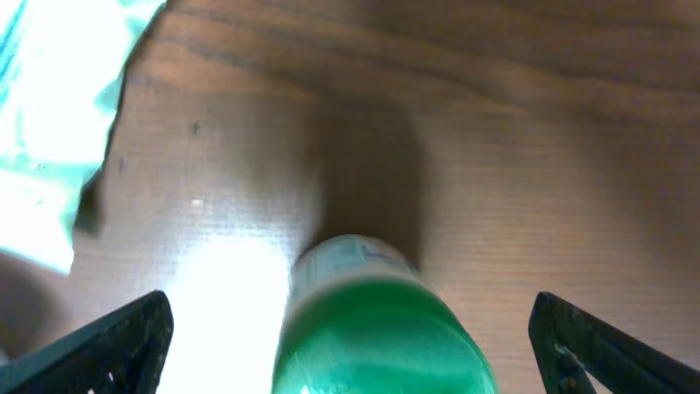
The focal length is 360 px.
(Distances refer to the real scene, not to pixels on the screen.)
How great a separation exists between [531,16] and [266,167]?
149 mm

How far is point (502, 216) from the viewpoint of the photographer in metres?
0.183

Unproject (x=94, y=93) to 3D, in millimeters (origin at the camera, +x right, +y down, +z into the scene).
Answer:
(-102, -41, 141)

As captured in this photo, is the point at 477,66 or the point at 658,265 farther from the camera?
the point at 658,265

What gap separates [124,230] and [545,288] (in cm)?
21.7

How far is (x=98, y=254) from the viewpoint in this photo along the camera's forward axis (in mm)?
167

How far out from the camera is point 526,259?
18.8cm

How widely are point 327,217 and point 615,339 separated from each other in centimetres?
12.6

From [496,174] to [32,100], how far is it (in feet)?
0.660

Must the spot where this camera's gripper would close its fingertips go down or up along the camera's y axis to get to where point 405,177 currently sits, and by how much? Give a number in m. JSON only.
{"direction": "up", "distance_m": 0.044}

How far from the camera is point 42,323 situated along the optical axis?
16.9 centimetres

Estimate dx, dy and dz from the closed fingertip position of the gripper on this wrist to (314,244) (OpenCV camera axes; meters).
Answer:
(-0.016, -0.011, 0.081)

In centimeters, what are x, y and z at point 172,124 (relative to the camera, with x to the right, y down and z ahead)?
(-8.1, -3.3, 16.3)

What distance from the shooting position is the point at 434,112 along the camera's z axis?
0.174 meters

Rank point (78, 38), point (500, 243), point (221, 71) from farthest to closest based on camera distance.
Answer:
1. point (500, 243)
2. point (221, 71)
3. point (78, 38)

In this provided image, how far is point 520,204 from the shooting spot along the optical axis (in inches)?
7.22

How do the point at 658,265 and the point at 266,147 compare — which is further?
the point at 658,265

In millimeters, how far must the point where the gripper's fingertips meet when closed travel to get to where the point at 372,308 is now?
9

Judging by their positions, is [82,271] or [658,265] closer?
[82,271]

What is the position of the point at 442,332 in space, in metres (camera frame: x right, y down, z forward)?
(0.026, 0.037, 0.096)

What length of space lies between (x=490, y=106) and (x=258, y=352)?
171 mm

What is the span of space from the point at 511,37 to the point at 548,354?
14.9 cm

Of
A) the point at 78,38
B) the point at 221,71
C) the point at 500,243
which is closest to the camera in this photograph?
the point at 78,38

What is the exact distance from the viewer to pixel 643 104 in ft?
0.600

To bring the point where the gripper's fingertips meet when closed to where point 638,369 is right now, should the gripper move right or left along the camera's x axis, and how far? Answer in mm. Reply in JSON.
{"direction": "right", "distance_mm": 47}

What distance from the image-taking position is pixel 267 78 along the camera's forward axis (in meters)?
0.165

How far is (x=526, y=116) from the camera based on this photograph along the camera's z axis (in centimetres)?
17.8
